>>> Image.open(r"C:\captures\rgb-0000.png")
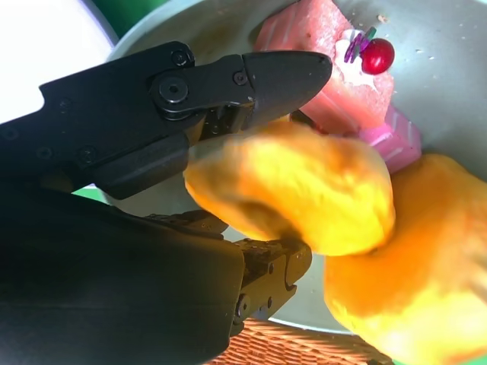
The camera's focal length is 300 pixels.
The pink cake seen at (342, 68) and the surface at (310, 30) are 0.9 in apart.
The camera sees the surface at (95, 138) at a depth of 2.7 in.
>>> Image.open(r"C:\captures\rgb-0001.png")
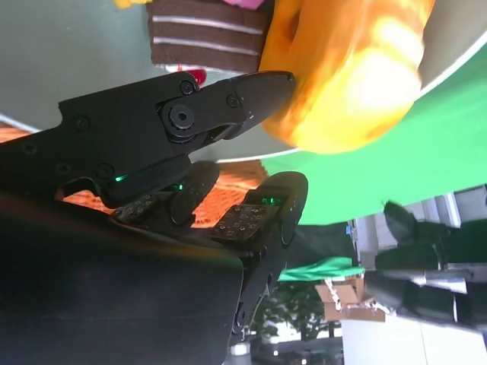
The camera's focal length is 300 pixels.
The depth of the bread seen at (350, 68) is 4.3 in.
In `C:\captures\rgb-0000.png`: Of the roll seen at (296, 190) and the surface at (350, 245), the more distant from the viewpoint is the surface at (350, 245).
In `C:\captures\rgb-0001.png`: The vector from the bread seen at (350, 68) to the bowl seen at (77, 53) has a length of 5.4 in.
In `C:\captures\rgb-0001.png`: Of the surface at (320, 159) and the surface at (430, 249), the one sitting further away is the surface at (320, 159).
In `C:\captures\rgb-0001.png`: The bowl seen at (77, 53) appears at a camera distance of 6.0 in.
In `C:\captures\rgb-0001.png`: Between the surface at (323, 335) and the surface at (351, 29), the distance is 190.8 in.
